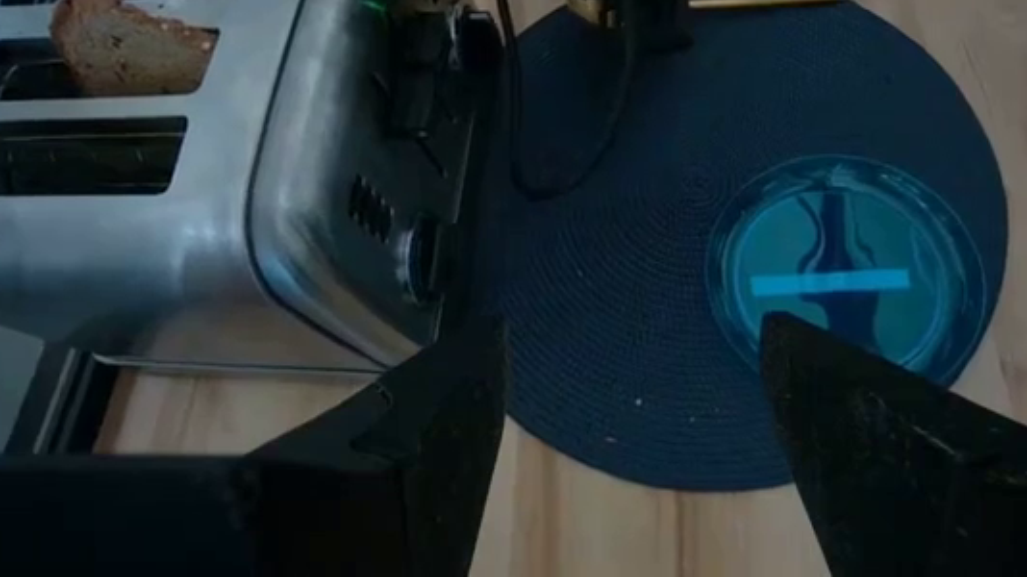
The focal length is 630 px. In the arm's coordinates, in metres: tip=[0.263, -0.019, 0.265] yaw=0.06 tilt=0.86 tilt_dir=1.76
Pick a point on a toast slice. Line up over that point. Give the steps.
Toast slice: at (137, 41)
Going straight down, the gripper lands at: (684, 503)
Error right in the image ≈ -0.235 m
Error up in the image ≈ 0.181 m
Image right, in the arm's axes = (cos(yaw), sin(yaw)) = (cos(0.06), sin(0.06)) = (0.998, 0.060)
Image up, in the arm's axes = (-sin(yaw), cos(yaw)) = (-0.060, 0.998)
Move = error right × image right + error up × image up = -0.235 × (0.998, 0.060) + 0.181 × (-0.060, 0.998) = (-0.245, 0.167) m
New position = tip + move = (0.263, -0.019) + (-0.245, 0.167) = (0.018, 0.148) m
Distance to move = √((-0.245)² + 0.167²) = 0.297 m
Lined up already (within 0.02 m)? 0.297 ≥ 0.02, so no
